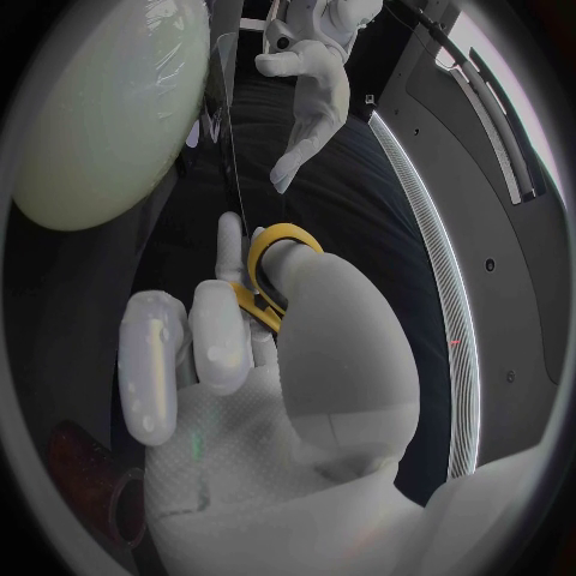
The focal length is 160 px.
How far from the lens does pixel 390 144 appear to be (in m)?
1.419

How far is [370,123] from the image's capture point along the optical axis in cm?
173.0

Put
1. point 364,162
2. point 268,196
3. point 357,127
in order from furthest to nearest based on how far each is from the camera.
point 357,127 > point 364,162 > point 268,196

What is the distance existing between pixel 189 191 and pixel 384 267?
108.3 centimetres

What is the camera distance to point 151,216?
23.2 centimetres

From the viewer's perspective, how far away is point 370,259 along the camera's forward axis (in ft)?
2.691

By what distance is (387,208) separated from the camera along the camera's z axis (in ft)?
3.476

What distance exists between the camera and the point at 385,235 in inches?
37.04

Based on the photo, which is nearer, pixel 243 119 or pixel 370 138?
pixel 243 119

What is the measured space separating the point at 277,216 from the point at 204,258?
0.357 metres

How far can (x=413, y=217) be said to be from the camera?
46.74 inches

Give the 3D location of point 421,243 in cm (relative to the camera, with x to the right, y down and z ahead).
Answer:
(123.1, -31.3, 110.4)

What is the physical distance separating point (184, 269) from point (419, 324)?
1.290 m

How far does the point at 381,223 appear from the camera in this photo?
96.3 cm

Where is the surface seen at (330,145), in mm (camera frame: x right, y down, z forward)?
(390, -930, 1103)

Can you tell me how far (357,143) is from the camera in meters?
1.315

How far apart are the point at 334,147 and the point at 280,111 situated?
0.555 metres

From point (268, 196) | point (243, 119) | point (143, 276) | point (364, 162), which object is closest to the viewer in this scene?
point (143, 276)

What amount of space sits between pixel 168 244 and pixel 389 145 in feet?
7.689

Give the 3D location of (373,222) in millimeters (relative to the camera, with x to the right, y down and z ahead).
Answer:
(597, -340, 936)

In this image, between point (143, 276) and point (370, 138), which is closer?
point (143, 276)

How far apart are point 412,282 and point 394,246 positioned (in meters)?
0.236

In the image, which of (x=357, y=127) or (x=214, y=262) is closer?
(x=214, y=262)
